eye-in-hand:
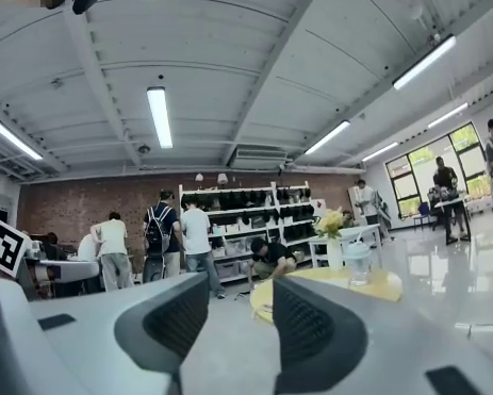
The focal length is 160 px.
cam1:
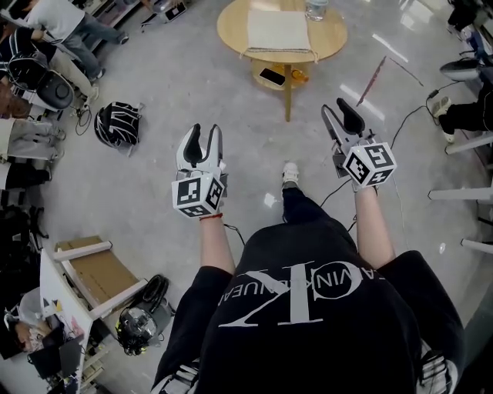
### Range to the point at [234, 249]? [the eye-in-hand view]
Somewhere near 9.5 feet.

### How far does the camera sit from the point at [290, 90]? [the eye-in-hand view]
I'd estimate 6.9 feet.

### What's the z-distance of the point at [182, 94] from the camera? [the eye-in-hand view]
Roughly 6.2 feet from the viewpoint.

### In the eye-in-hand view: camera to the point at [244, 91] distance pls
6.7 feet, roughly.

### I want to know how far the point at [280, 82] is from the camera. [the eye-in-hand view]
About 6.4 feet.

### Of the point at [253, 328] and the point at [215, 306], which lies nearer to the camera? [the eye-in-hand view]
I'd say the point at [253, 328].

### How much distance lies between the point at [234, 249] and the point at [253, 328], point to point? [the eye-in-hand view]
About 5.1 feet, straight-line.

